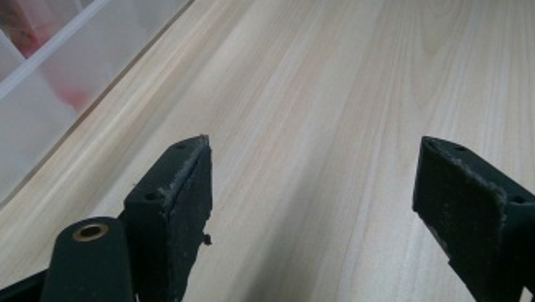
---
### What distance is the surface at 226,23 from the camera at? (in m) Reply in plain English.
Roughly 0.202 m.

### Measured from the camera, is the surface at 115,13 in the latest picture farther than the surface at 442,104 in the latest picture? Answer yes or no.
No.

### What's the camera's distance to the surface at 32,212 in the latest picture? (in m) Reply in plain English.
0.143 m from the camera.

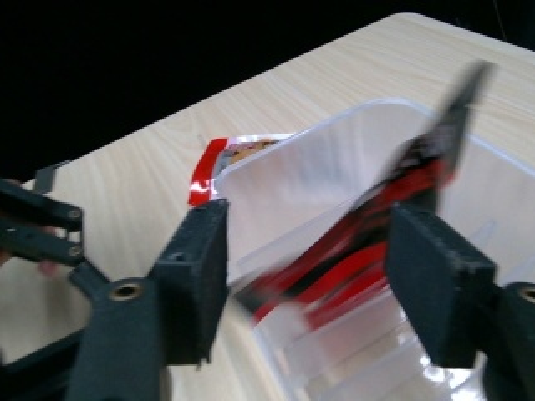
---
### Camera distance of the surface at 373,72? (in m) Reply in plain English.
Estimated at 0.414 m.

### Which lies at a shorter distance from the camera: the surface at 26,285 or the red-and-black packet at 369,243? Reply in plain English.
the red-and-black packet at 369,243

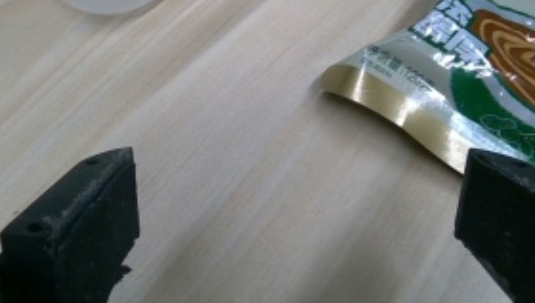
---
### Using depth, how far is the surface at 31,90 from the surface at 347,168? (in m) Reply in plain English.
0.109 m

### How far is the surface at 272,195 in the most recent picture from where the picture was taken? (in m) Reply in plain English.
I'd say 0.128 m.

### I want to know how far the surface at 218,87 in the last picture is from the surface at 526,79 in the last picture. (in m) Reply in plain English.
Just about 0.098 m.

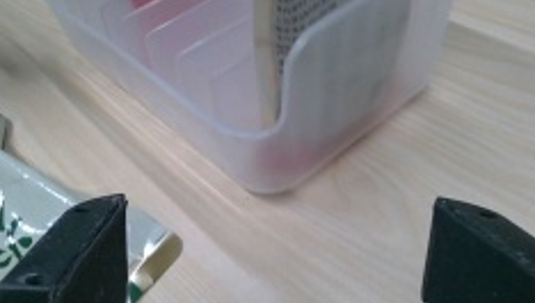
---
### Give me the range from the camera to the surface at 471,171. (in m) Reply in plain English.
Around 0.244 m.

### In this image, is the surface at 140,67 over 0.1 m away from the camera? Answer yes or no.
Yes.

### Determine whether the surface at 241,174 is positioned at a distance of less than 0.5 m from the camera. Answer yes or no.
Yes.

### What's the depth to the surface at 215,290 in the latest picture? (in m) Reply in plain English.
Maybe 0.210 m.

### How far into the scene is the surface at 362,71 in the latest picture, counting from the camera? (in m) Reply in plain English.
About 0.219 m from the camera.

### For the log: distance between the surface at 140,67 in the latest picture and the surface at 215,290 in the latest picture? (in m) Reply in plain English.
0.114 m

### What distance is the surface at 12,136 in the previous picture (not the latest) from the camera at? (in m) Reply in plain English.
About 0.132 m from the camera.

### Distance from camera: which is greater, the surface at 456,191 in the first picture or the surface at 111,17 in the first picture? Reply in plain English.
The surface at 111,17 in the first picture is further away.

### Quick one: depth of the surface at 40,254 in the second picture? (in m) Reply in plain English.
I'd say 0.196 m.

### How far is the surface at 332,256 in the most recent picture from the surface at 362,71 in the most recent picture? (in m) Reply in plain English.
approx 0.081 m

